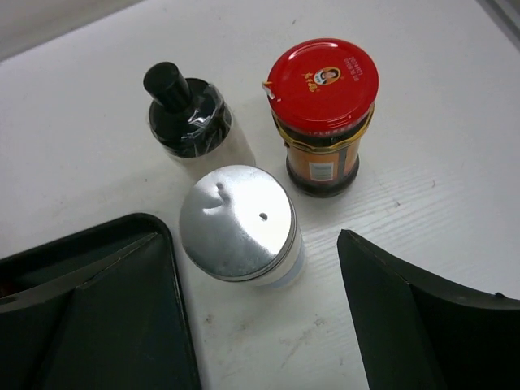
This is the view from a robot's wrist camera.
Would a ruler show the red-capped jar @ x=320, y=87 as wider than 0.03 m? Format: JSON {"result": true}
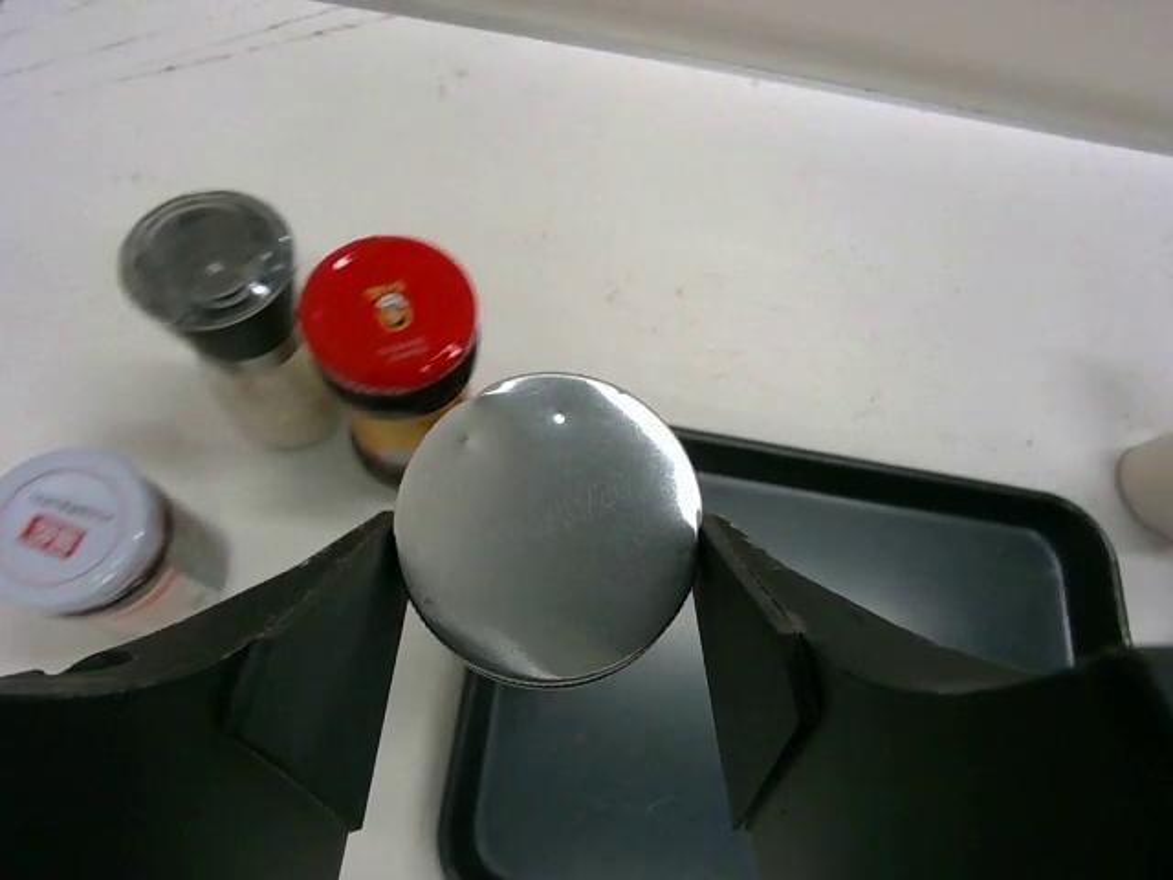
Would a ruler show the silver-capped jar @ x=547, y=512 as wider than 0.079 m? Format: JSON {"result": false}
